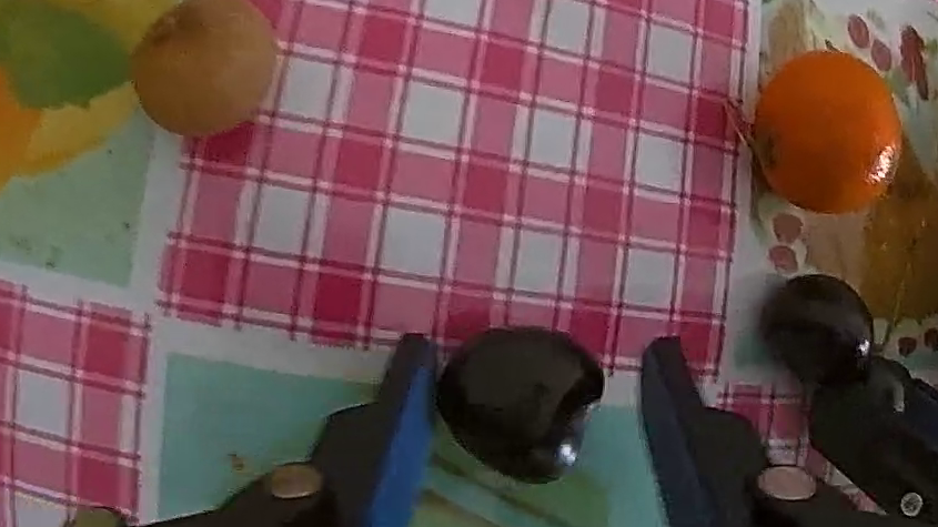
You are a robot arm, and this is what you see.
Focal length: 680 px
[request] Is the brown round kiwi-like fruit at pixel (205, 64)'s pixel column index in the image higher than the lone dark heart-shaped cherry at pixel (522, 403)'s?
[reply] no
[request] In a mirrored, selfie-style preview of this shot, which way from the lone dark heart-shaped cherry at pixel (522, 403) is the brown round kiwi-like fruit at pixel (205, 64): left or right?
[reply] right
